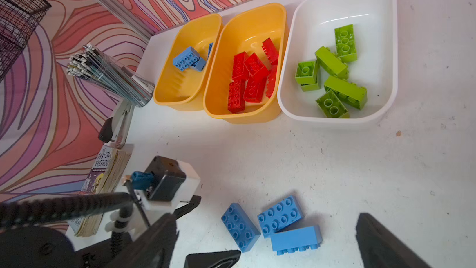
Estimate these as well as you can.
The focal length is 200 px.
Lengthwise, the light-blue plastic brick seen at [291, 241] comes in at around 67 millimeters.
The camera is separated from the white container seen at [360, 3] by 360 millimeters.
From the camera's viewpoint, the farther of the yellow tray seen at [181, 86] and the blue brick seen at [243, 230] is the yellow tray.
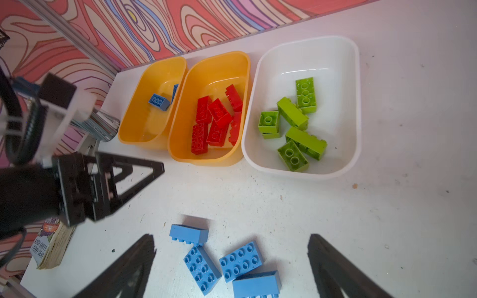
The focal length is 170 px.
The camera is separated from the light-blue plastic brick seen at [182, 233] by 298 millimeters.
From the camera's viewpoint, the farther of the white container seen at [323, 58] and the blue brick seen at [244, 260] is the white container.
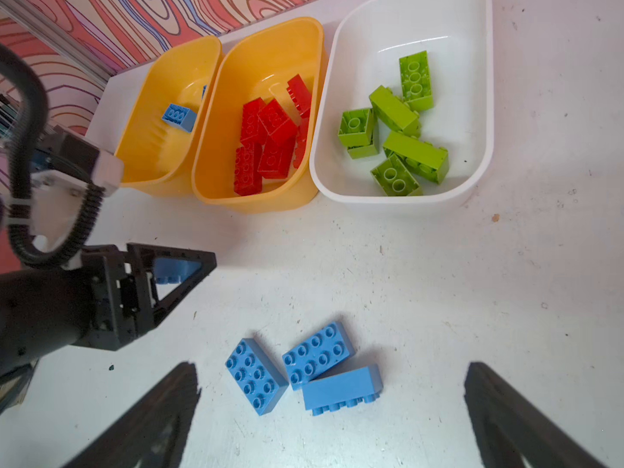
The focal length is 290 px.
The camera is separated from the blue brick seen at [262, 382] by 283 millimeters.
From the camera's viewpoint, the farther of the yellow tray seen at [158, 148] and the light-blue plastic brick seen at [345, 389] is the yellow tray.
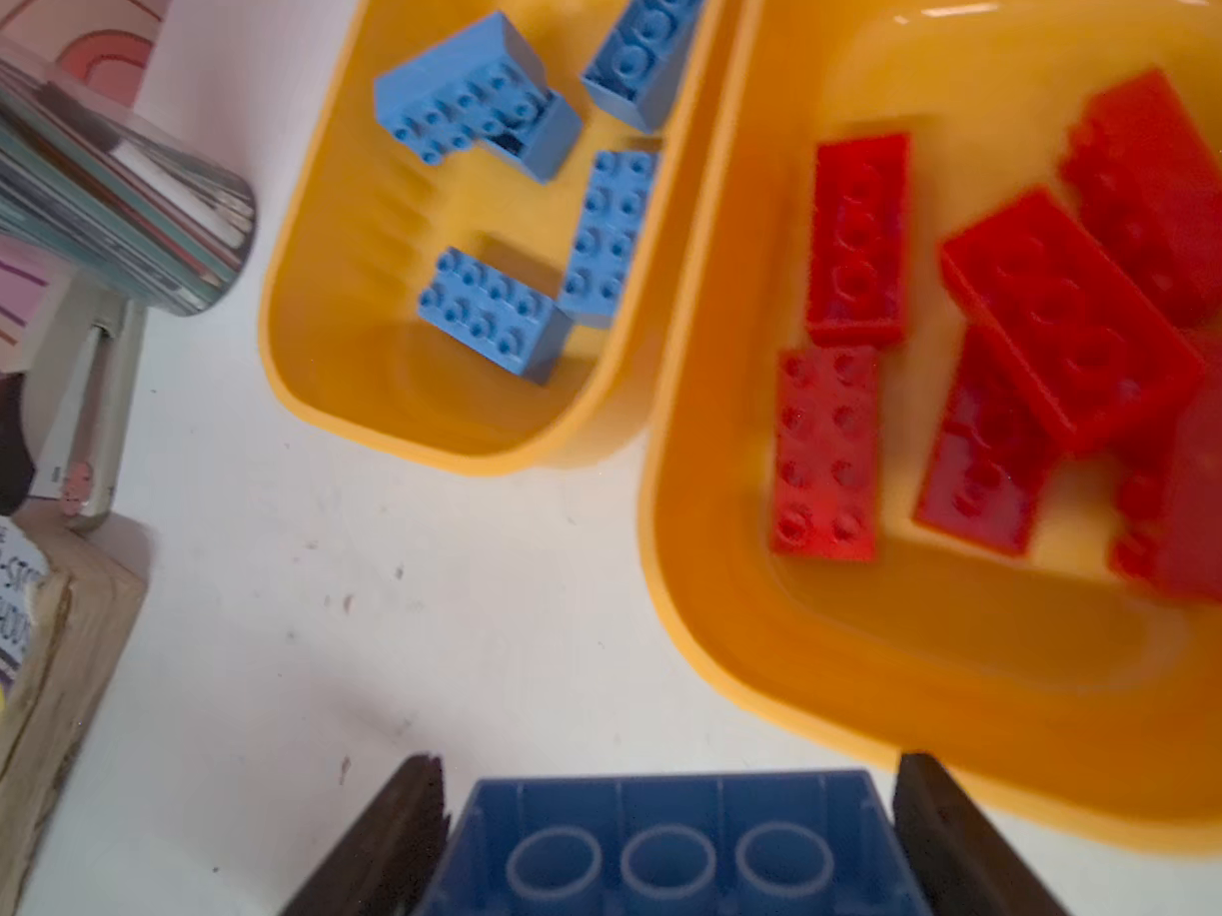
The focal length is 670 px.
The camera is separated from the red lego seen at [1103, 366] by 164 millimeters.
